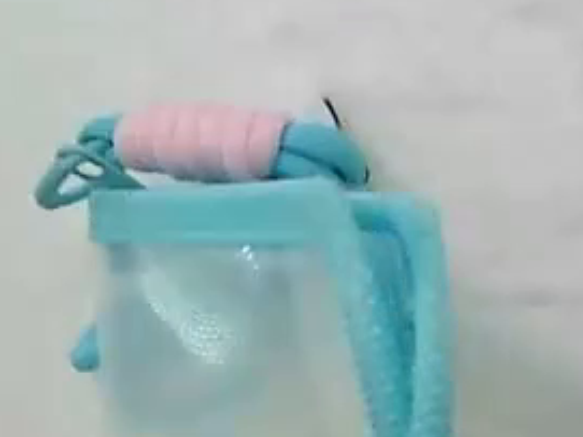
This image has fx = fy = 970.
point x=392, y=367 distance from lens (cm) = 11.9
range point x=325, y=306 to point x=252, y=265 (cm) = 1.6
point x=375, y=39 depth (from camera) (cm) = 19.7
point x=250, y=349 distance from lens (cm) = 18.0
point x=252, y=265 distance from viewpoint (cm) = 17.7
